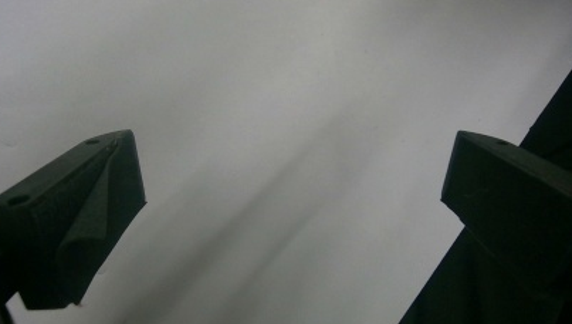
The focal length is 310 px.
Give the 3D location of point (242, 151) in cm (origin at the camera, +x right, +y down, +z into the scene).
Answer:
(-1.9, -0.5, 13.2)

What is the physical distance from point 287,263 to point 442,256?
0.270 feet

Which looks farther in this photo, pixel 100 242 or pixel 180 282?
pixel 180 282

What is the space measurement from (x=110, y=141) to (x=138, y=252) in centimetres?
6.2

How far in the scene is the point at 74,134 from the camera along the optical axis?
0.114 metres

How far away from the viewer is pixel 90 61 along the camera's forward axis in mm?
118

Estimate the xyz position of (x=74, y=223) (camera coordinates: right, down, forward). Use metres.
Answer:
(-0.043, 0.012, 0.061)

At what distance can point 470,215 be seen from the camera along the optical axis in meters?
0.080

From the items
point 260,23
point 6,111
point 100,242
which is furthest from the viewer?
point 260,23

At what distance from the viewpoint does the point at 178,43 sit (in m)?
0.128

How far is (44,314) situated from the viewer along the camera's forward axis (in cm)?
9.4

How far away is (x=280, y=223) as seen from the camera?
13.5 centimetres

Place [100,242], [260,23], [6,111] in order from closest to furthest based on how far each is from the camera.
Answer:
[100,242] → [6,111] → [260,23]

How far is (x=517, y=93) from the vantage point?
0.602ft

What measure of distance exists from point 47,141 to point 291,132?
0.095 m

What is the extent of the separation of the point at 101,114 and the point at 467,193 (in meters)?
0.127

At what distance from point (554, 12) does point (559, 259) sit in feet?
0.703

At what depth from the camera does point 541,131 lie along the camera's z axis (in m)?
0.202

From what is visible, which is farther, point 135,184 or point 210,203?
point 210,203

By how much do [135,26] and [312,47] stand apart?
0.255 feet

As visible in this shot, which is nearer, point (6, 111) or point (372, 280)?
point (6, 111)

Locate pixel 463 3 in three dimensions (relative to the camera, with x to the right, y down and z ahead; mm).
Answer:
(102, -91, 177)

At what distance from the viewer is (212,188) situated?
12.7 centimetres
